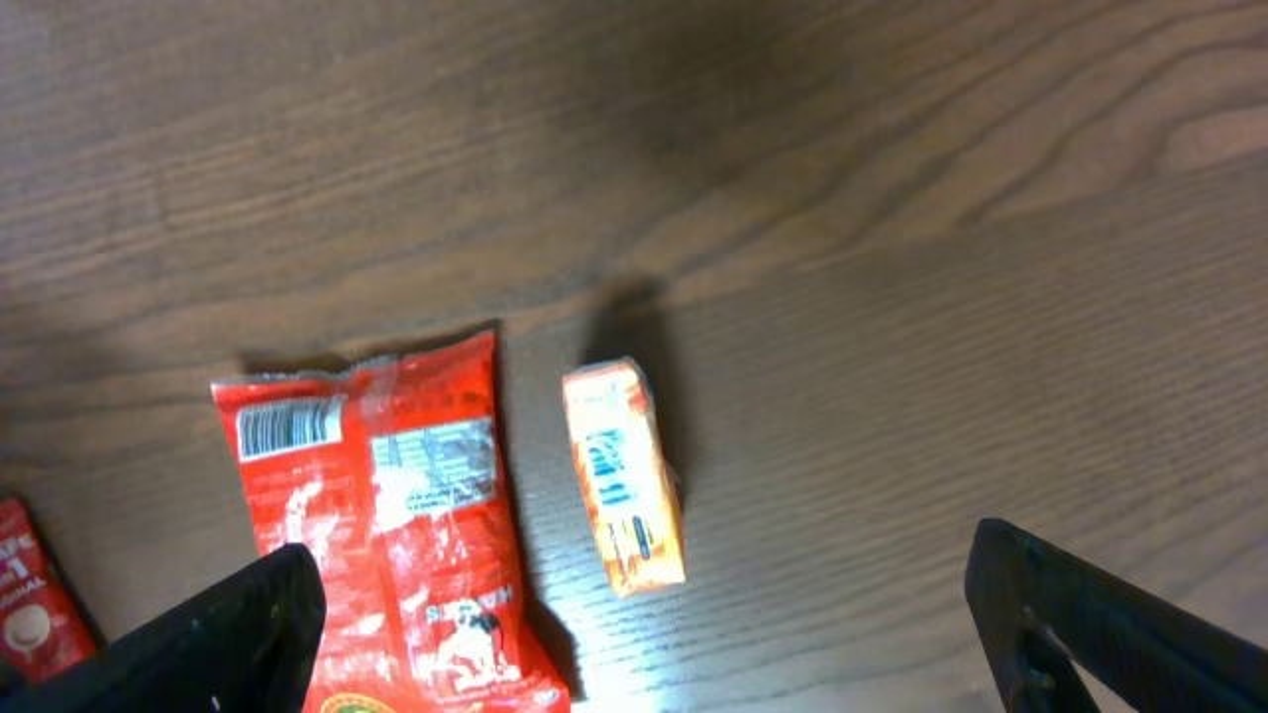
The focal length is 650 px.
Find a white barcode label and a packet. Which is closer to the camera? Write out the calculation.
White barcode label: pixel (284, 426), depth ≈ 23.5 cm
Packet: pixel (619, 462), depth ≈ 20.8 cm
Comparison: 20.8 < 23.5
Closer: packet
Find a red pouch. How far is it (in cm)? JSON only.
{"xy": [363, 444], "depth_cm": 23.2}
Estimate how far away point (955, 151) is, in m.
0.255
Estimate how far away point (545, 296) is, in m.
0.261
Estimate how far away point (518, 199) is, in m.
0.261
